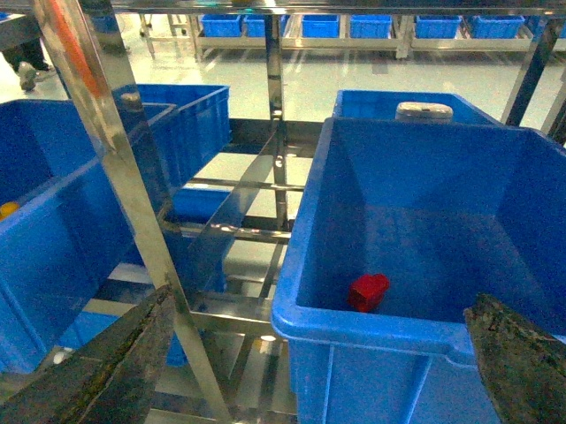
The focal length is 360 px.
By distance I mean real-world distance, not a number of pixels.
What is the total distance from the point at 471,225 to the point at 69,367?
69.3 centimetres

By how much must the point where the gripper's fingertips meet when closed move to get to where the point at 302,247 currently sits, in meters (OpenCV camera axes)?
(0.003, 0.002, 0.204)

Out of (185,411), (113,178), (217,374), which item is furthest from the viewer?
(185,411)

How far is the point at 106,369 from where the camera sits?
6.8cm

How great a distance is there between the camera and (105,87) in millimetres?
284

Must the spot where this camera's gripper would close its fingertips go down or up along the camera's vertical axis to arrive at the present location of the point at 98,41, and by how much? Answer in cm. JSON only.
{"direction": "up", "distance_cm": 15.7}

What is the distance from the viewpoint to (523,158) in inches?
23.70

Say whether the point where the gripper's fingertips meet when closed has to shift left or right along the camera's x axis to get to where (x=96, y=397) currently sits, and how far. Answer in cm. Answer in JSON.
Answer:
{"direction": "left", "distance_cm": 4.4}

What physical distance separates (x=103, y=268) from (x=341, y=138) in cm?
44.6

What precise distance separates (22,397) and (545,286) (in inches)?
23.95

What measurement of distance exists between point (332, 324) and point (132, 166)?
0.234 m

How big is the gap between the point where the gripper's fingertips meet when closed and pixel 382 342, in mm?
145

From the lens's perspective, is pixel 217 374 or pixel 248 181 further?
pixel 248 181

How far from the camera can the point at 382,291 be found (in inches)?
18.43

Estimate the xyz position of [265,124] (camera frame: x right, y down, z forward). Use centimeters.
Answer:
(-6.9, -29.2, 109.6)

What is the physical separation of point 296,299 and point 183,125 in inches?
24.82

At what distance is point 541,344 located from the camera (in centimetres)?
7.7

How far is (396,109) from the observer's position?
0.890 meters

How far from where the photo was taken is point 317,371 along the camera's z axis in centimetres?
27.1

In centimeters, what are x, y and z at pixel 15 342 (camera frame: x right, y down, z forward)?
(-28.9, 13.2, 37.6)

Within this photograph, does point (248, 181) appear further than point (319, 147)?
Yes

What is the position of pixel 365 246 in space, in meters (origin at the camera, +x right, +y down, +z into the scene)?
(0.132, 0.047, 0.605)

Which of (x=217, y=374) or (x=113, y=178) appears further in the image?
(x=217, y=374)

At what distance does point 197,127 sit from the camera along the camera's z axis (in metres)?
0.861

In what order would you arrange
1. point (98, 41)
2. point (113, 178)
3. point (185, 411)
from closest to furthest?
point (98, 41) → point (113, 178) → point (185, 411)

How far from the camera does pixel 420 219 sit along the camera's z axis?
66.6 cm

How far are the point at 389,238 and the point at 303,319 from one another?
1.393ft
